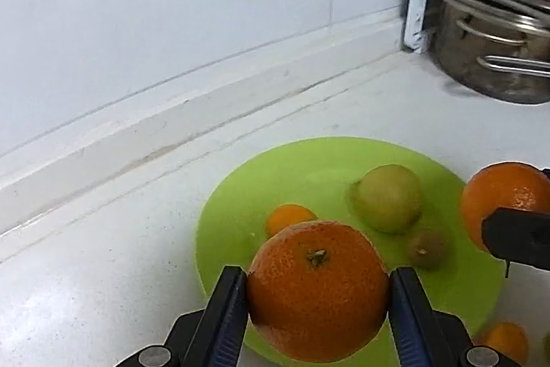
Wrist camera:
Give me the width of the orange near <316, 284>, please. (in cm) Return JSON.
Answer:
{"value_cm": 3.8}
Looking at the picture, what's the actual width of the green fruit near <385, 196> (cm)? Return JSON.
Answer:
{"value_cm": 5.0}
